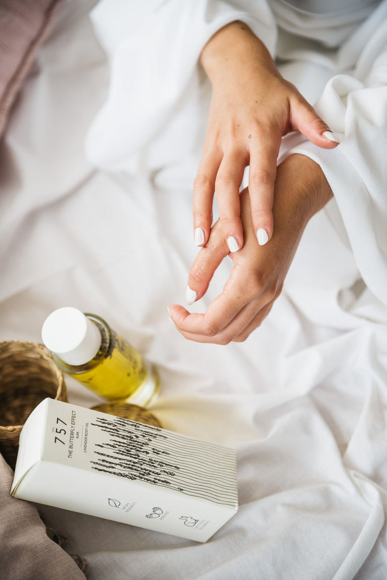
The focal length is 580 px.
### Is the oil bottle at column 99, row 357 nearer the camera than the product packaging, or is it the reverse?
product packaging

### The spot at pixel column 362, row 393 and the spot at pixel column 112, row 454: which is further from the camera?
spot at pixel column 362, row 393

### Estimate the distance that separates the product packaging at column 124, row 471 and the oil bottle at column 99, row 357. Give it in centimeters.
9.7

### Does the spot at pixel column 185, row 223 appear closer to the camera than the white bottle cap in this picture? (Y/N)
N.

